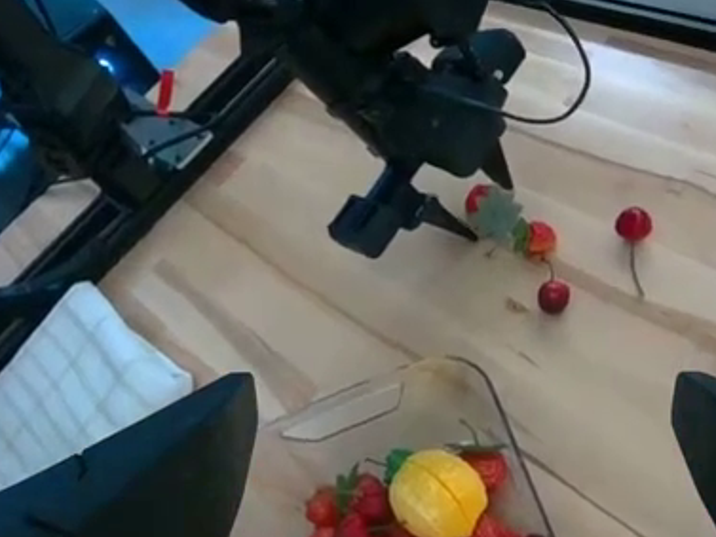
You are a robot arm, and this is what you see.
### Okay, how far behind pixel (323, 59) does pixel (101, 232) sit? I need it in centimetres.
27.8

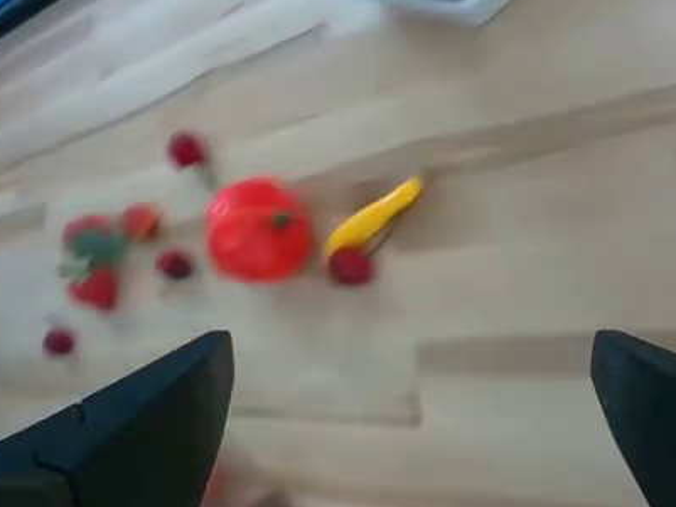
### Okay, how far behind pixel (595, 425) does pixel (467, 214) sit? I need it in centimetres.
4.2

